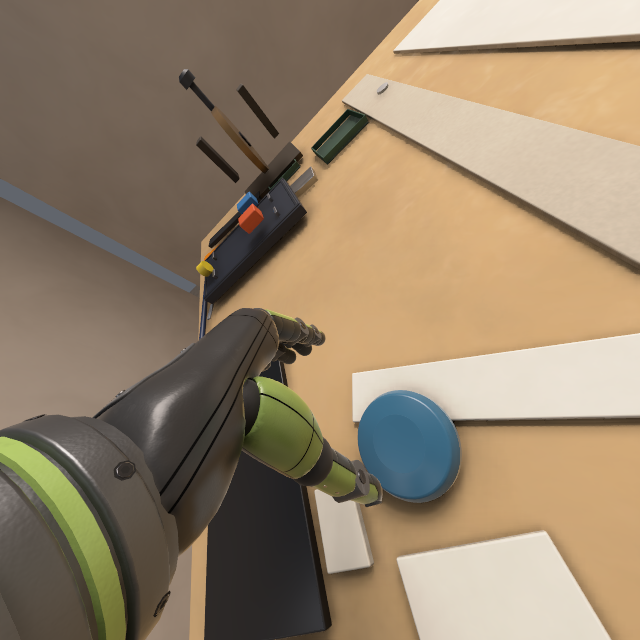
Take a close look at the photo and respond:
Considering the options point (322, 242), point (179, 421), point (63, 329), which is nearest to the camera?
point (179, 421)

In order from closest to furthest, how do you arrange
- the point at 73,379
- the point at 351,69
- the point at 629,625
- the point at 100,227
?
1. the point at 629,625
2. the point at 73,379
3. the point at 351,69
4. the point at 100,227

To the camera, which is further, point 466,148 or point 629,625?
point 466,148

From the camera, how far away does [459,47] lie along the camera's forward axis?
18.92 inches

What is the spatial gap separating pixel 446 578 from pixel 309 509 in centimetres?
14.5

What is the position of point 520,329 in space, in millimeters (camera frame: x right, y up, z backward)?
(195, -9, -239)

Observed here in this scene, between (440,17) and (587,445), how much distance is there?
0.892 m

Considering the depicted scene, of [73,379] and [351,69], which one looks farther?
[351,69]

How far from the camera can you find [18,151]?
4.350ft

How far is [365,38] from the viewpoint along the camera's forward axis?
142.9 centimetres

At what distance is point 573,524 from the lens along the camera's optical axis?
0.570ft

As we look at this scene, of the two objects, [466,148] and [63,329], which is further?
[63,329]

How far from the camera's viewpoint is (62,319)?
4.260 feet

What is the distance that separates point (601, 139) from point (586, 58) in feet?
0.545

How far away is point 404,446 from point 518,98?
19.73 inches

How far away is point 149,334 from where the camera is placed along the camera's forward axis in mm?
1655

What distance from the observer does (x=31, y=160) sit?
1363 mm

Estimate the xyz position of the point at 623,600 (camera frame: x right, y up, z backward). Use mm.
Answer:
(187, -173, -151)

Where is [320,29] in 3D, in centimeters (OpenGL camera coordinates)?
(0.3, 159.7, -135.1)

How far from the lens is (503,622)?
169mm

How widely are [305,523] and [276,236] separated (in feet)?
1.714

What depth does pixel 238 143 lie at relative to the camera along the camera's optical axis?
632 mm

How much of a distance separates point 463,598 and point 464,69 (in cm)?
74.3
